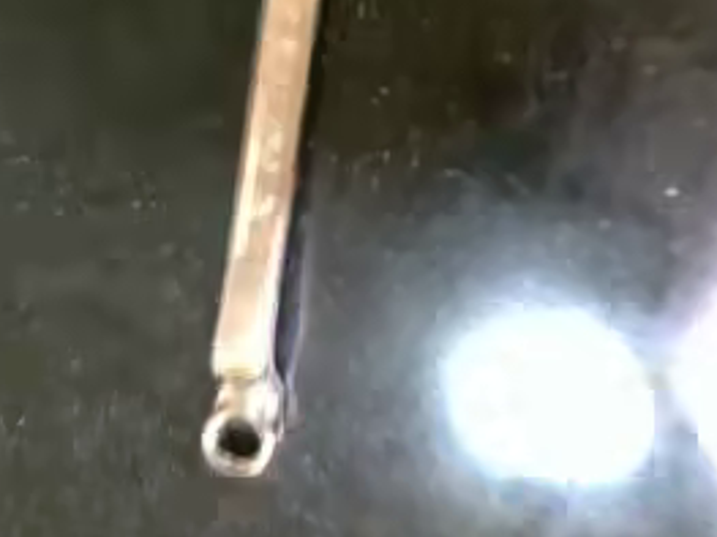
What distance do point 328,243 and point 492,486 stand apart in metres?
0.076

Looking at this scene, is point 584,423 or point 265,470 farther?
point 265,470

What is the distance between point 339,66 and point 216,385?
0.087 meters

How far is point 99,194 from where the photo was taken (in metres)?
0.233

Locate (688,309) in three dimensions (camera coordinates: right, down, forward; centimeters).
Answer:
(8.1, 1.0, 20.7)

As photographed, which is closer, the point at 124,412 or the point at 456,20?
the point at 456,20

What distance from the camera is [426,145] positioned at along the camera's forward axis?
0.214 m

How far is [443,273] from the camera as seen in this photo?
0.719 feet

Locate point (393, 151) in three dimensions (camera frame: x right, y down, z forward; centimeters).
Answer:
(0.9, -2.8, 21.6)

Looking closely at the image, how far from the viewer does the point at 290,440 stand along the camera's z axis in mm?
236

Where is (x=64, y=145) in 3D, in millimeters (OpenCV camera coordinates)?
(-70, -29, 233)

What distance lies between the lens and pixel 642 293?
20.9cm

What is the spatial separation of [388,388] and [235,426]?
4.2cm

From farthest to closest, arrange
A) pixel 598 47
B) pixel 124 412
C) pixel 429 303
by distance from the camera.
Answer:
pixel 124 412, pixel 429 303, pixel 598 47

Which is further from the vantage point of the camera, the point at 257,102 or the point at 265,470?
the point at 265,470

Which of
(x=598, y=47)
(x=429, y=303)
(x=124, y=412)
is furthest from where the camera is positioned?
(x=124, y=412)

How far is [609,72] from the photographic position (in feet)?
0.661

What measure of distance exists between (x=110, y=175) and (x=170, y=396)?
0.189 feet

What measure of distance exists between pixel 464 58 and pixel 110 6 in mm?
83

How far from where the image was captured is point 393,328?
0.224m

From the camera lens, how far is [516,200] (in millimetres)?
212

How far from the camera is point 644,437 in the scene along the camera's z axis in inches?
8.49

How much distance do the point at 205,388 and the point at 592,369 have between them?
0.101m
